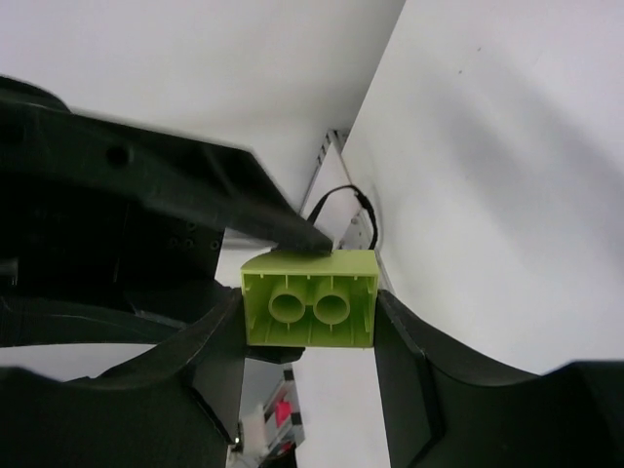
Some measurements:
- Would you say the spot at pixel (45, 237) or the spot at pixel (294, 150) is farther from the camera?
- The spot at pixel (294, 150)
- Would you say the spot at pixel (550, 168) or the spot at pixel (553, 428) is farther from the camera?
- The spot at pixel (550, 168)
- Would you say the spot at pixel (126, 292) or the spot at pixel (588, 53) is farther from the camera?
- The spot at pixel (588, 53)
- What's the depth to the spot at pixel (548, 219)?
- Roughly 34.3 centimeters
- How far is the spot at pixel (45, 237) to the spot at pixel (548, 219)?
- Roughly 37.1 centimeters
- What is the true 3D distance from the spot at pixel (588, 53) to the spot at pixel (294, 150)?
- Roughly 61.5 centimeters
